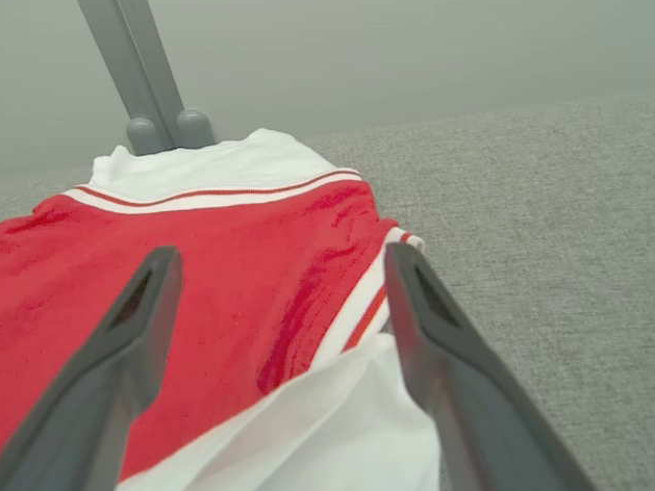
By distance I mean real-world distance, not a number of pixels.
Input: The spot at 551,178 from the spot at 308,268, distance?
Output: 0.12 m
Input: Work out whether the spot at 551,178 or the spot at 10,141 is the more distant one.
Output: the spot at 10,141
Input: Which one is farther, camera-wise: the spot at 481,93 or the spot at 344,212?
Output: the spot at 481,93
Input: Camera-wise, the spot at 308,268 or the spot at 10,89, which is closer?
Output: the spot at 308,268
Input: What's the camera depth reading for the spot at 63,66?
Output: 0.55 m
Input: Measure the spot at 63,66 to the spot at 344,212, straight line.
Output: 0.48 m
Input: What distance separates the spot at 10,141 from the spot at 10,89?
Output: 0.08 m
